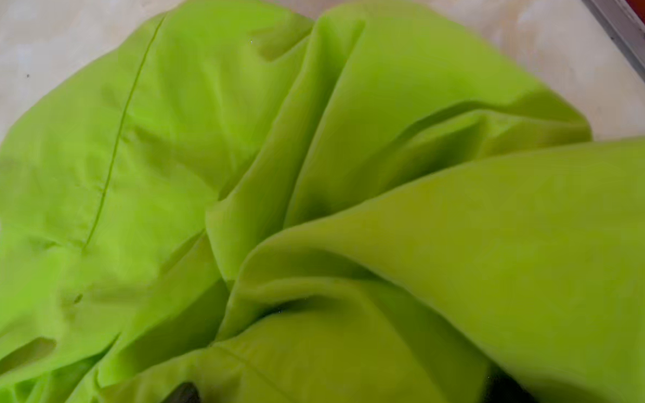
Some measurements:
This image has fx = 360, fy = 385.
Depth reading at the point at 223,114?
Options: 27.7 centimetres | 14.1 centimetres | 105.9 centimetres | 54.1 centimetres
14.1 centimetres
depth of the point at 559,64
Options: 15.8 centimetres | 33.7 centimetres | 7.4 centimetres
15.8 centimetres
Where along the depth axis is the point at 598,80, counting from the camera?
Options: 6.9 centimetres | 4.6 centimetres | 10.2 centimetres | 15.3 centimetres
15.3 centimetres
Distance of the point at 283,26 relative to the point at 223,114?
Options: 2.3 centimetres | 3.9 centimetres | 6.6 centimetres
3.9 centimetres
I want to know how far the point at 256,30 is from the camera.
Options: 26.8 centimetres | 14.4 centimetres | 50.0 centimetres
14.4 centimetres
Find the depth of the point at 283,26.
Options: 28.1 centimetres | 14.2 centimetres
14.2 centimetres
